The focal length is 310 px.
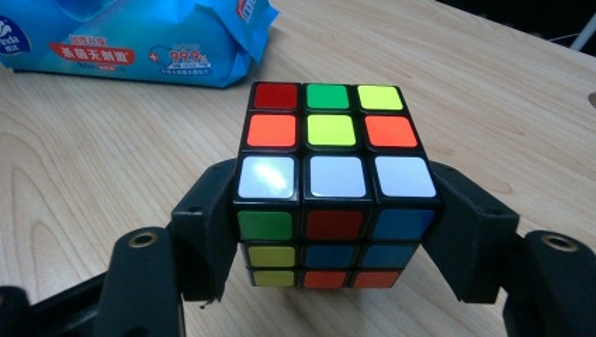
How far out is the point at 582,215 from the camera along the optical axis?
0.178m

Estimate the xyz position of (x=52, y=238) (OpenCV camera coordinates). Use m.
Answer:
(-0.124, 0.035, 0.154)

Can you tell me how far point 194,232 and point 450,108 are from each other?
0.237 metres

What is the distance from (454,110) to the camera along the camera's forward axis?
0.792 feet

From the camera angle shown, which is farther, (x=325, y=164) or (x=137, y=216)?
(x=137, y=216)

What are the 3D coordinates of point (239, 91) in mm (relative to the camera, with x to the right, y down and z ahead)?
(-46, -62, 245)

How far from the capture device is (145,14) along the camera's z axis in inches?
7.97

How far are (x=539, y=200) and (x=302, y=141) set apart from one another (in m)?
0.180

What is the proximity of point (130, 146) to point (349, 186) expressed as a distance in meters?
0.177

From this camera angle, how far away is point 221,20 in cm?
20.6

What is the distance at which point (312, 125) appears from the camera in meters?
0.085

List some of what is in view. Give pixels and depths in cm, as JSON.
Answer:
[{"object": "blue wipes pack", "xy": [141, 38], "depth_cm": 21.0}]

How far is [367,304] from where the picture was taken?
0.139 meters

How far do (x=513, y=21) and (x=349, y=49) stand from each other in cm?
199.6

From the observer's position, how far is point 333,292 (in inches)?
5.60

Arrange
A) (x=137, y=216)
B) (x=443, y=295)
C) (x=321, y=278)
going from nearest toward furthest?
(x=321, y=278), (x=443, y=295), (x=137, y=216)

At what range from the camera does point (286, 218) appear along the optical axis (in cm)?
7.3

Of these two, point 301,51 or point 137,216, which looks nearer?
point 137,216
